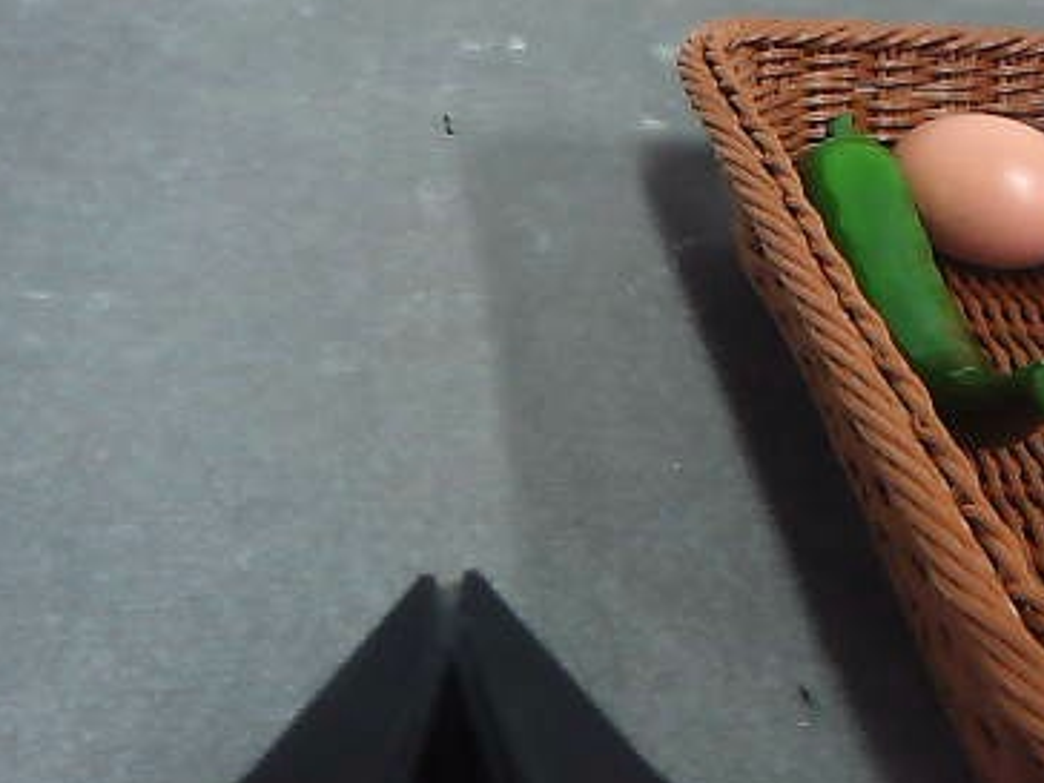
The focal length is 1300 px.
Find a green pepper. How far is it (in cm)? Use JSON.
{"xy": [861, 193], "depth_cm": 36.3}
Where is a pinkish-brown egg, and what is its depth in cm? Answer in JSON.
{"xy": [999, 193], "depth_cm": 37.2}
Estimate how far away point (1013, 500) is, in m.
0.31
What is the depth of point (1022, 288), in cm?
38.6
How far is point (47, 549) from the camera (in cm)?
28.4
